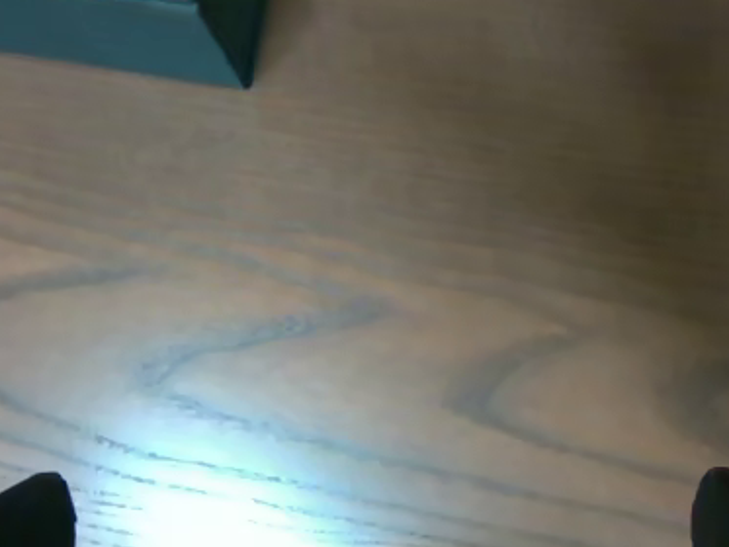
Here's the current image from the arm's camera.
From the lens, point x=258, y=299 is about 278 millimeters away.
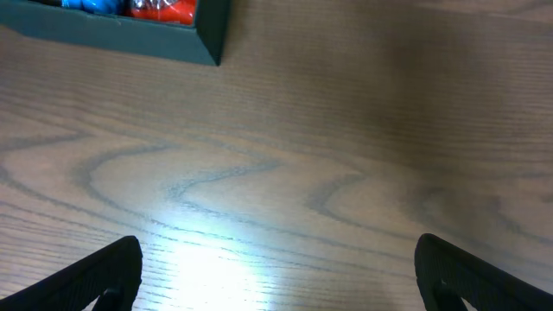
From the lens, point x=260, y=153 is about 277 millimeters away.
